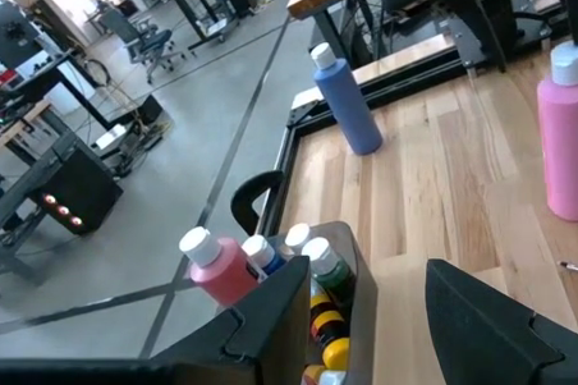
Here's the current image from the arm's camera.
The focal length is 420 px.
1. If the gripper were directly over the white cap @ <573, 56> but should be over the tall blue bottle @ <334, 78>, which way should it shift to correct the error, right or left?
a) left
b) right
a) left
2. Applying a synthetic depth-of-field filter focused right near the lens, which would lose more detail, the white cap @ <573, 56> or the tall blue bottle @ <334, 78>?
a) the white cap
b) the tall blue bottle
b) the tall blue bottle
3. Which direction of camera yaw, right or left, would take the white cap @ <573, 56> farther from the middle of the image?
a) left
b) right
a) left
4. If you stood in front of the camera looking at it, would the pink paint bottle @ <576, 91> be on your right?
a) no
b) yes
a) no
5. If a list named the white cap @ <573, 56> as the compact one and the pink paint bottle @ <576, 91> as the bulky one, would the list contain an error?
a) no
b) yes
a) no
6. From the camera's viewpoint, on which side of the tall blue bottle @ <334, 78> is the pink paint bottle @ <576, 91> not located: left or right?
a) left
b) right
a) left
